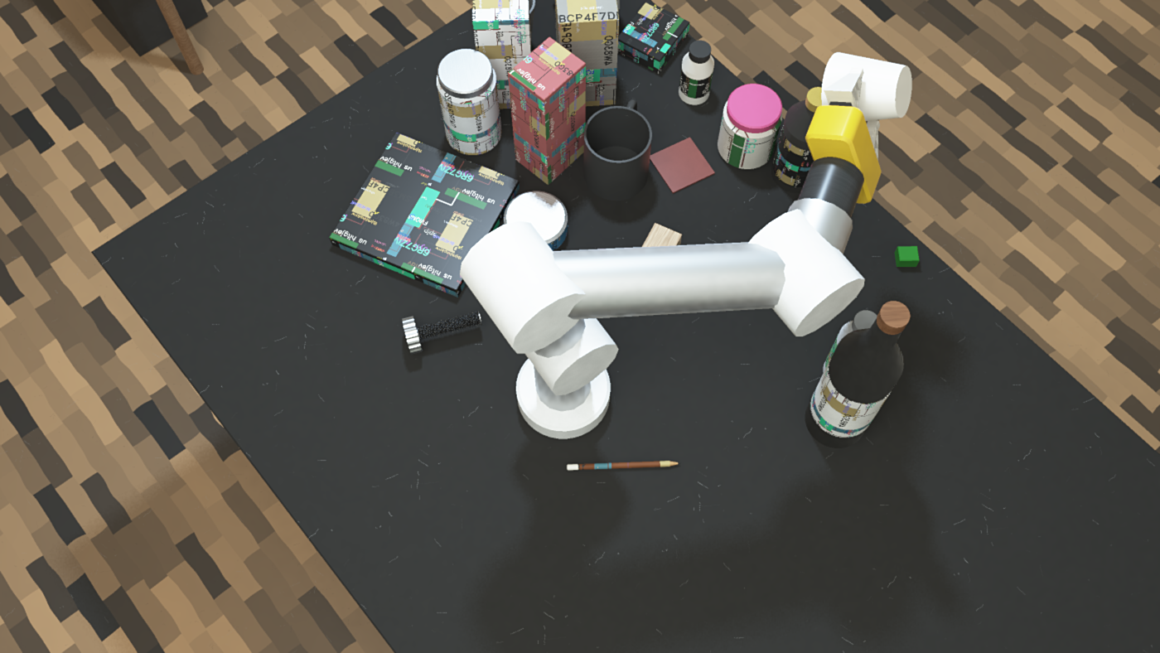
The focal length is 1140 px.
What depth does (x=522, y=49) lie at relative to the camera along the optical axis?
1513 millimetres

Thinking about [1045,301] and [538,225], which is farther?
[1045,301]

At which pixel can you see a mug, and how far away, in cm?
(616,143), 159.2 cm

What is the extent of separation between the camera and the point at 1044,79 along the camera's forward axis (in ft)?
7.939

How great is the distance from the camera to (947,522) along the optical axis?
4.494 ft

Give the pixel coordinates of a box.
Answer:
(548, 109)

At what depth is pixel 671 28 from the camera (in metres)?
1.654

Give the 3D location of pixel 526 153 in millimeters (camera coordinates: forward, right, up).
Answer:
(1552, -73, 236)

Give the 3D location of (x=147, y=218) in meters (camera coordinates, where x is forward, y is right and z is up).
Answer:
(1.553, -0.590, 0.148)

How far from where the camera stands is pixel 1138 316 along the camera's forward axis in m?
2.178

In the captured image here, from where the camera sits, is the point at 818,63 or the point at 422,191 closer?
the point at 422,191

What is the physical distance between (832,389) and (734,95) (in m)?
0.450

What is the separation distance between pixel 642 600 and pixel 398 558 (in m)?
0.293

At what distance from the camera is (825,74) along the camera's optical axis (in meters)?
1.243

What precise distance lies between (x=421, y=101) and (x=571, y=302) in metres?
0.661

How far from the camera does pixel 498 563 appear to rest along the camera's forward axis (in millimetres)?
1349

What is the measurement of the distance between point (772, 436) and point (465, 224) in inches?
19.30

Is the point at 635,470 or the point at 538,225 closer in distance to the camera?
the point at 635,470

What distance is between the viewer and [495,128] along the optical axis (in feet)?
5.132
